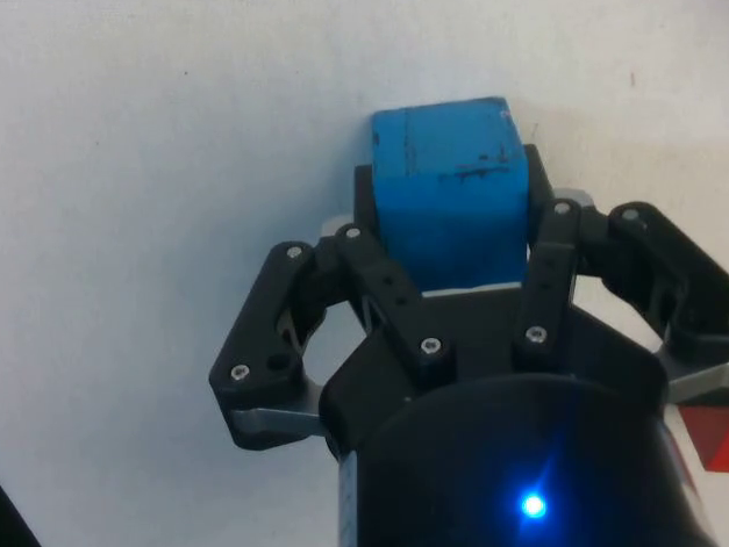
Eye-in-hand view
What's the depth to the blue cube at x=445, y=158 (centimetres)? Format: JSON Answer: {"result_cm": 23.0}
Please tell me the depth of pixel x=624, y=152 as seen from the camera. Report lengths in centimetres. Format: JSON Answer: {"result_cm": 27.3}
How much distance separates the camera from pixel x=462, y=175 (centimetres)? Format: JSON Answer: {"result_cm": 22.3}
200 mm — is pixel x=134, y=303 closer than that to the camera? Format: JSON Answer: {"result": false}
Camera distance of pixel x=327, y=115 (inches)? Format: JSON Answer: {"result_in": 10.5}
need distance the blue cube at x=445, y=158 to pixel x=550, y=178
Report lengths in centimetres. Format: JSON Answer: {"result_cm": 6.9}
